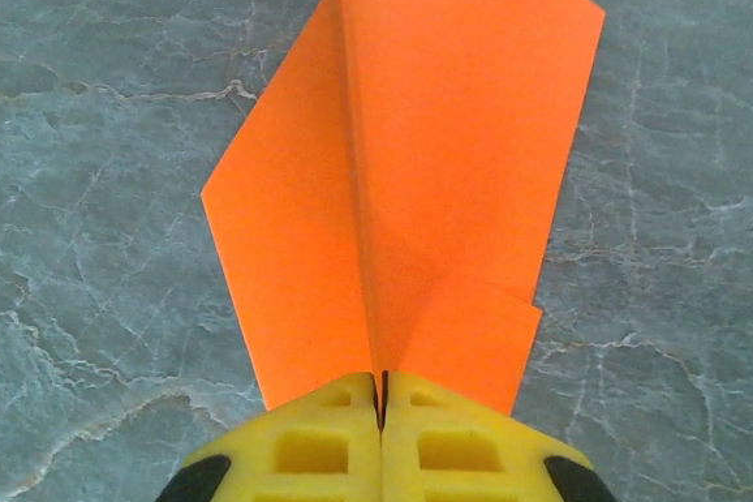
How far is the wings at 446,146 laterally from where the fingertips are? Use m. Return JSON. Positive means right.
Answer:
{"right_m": 0.016}
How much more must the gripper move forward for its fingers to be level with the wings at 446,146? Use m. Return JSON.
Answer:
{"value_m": 0.064}
